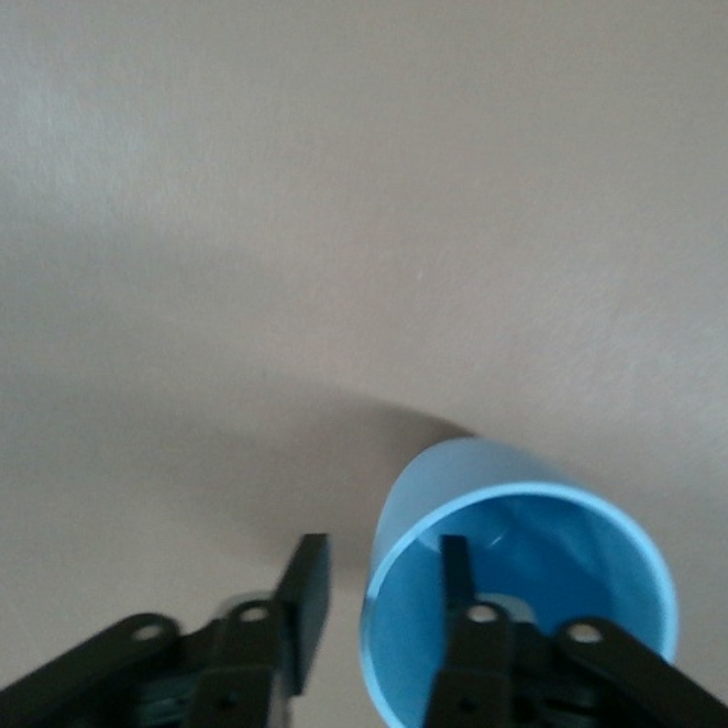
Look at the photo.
Input: how much to move the arm left or right and up or down so it lines up with the blue cup
Output: 5.5cm to the right, 0.2cm up
Input: The blue cup: still ahead of the fingertips after they advance 1cm in the direction they face?
Output: yes
